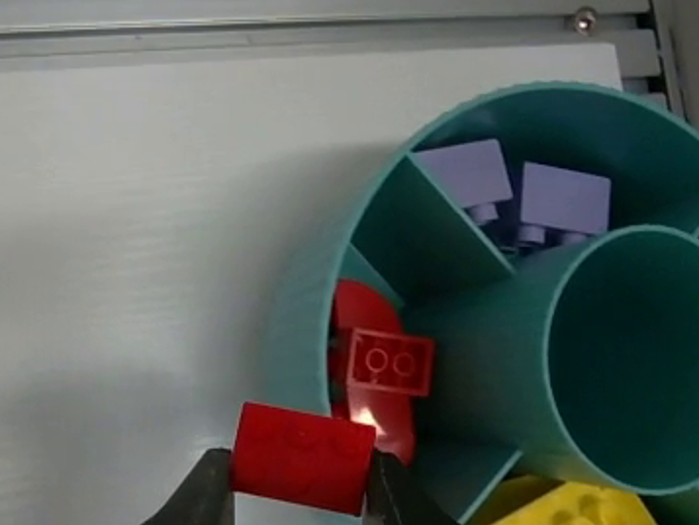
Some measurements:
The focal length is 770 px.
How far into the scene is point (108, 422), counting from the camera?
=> Close to 24.7 cm.
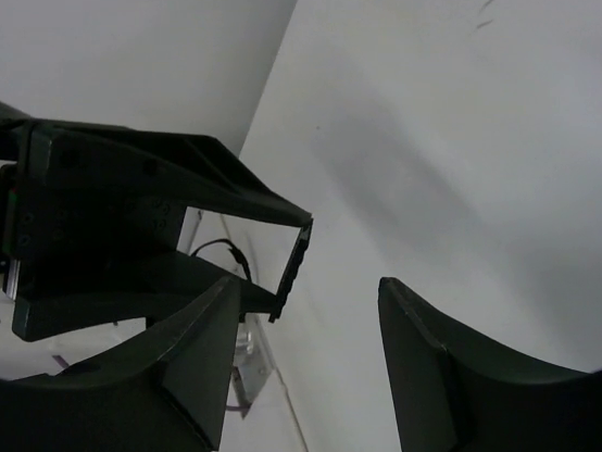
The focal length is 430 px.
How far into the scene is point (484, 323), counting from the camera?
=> Close to 31.4 cm.
